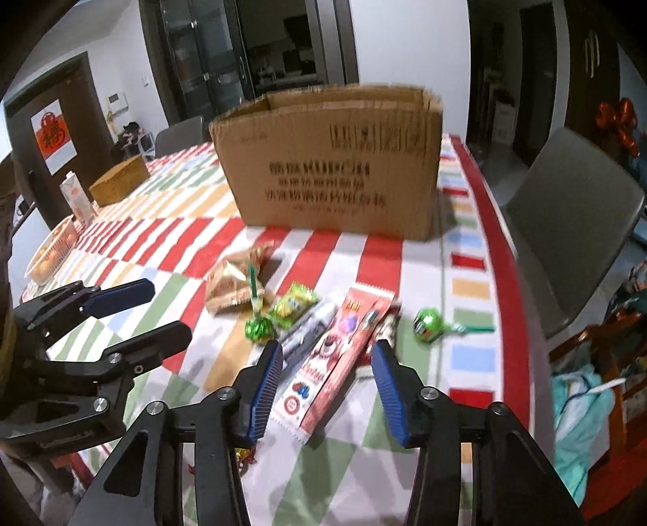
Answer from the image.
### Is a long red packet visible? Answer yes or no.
yes

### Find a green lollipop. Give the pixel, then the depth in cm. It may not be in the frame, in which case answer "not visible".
[259, 328], 19.3 cm

